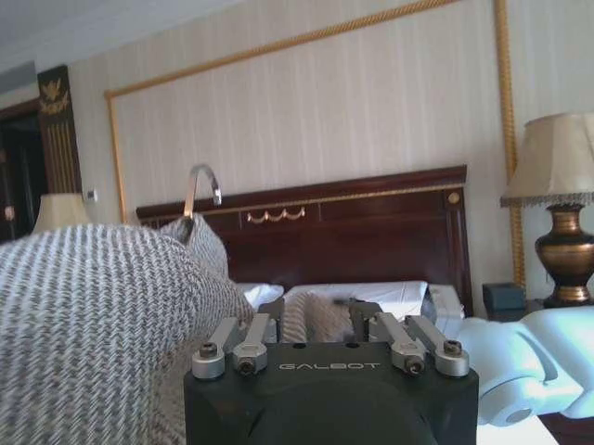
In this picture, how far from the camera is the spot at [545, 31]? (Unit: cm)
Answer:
156.5 cm
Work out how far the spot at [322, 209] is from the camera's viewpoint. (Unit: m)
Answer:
1.932 m
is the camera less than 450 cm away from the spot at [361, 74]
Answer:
yep
